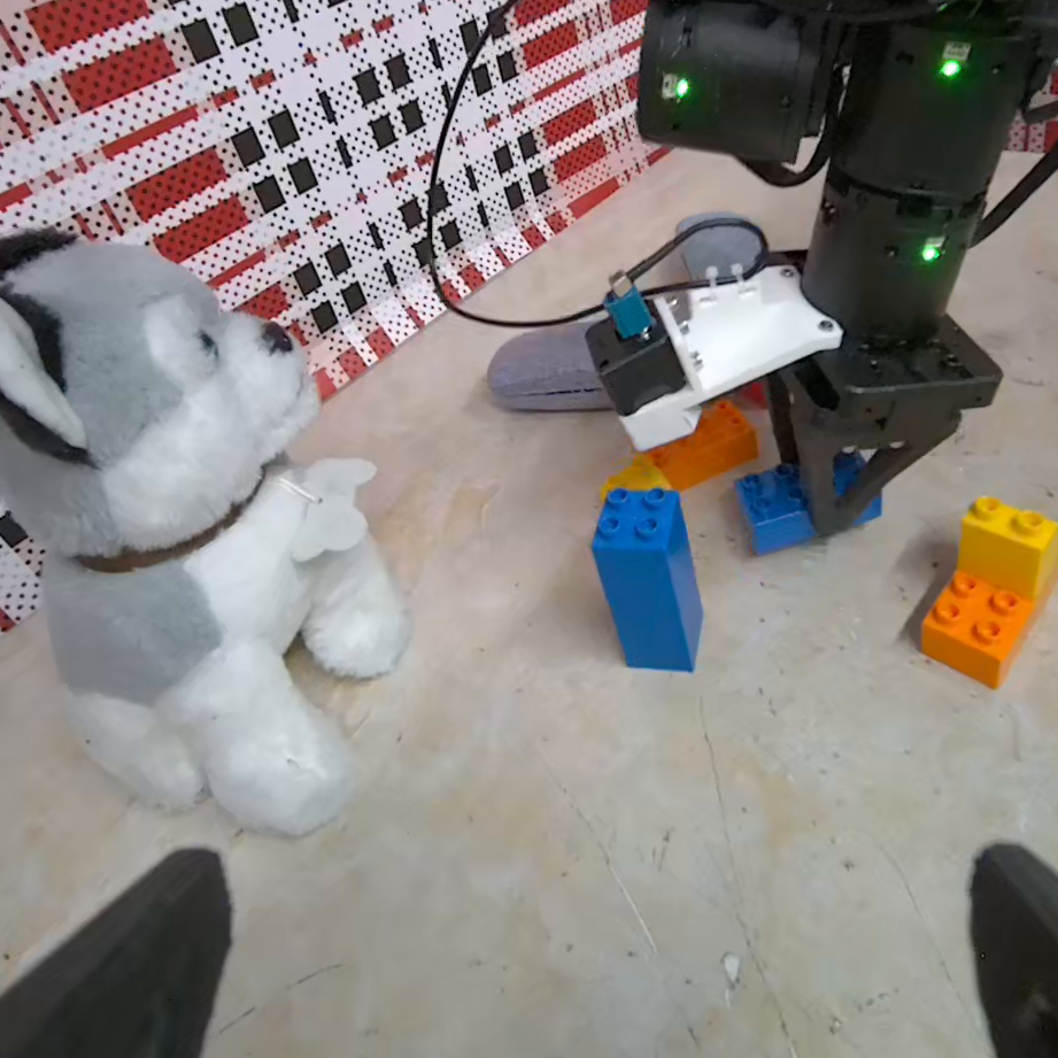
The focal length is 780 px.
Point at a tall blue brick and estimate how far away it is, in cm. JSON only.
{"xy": [642, 549], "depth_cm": 31.0}
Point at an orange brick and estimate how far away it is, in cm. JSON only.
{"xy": [980, 616], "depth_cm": 31.8}
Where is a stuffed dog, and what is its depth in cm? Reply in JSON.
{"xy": [145, 401], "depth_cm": 26.5}
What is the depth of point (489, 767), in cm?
33.9
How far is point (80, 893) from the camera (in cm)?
33.8
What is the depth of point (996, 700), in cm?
31.1
